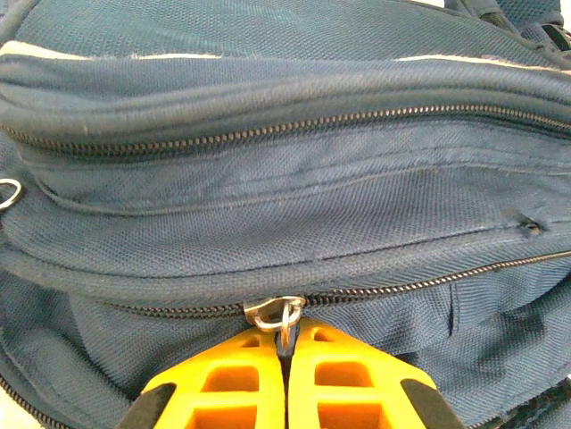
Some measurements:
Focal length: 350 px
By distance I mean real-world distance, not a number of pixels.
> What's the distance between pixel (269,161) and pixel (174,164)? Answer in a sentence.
Pixel (174,164) lies at a distance from pixel (269,161) of about 2.2cm.
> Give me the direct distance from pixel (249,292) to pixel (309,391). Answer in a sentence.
The distance of pixel (249,292) from pixel (309,391) is about 2.6cm.
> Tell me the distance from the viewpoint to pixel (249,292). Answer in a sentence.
Judging by eye, pixel (249,292) is 7.9cm from the camera.
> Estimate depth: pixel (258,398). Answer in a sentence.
Along the camera's viewing axis, pixel (258,398) is 5.9cm out.
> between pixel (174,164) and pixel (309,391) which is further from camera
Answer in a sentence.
Of the two, pixel (174,164) and pixel (309,391), the farther is pixel (174,164).
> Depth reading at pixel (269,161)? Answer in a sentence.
The distance between the lens and pixel (269,161) is 8.2cm.
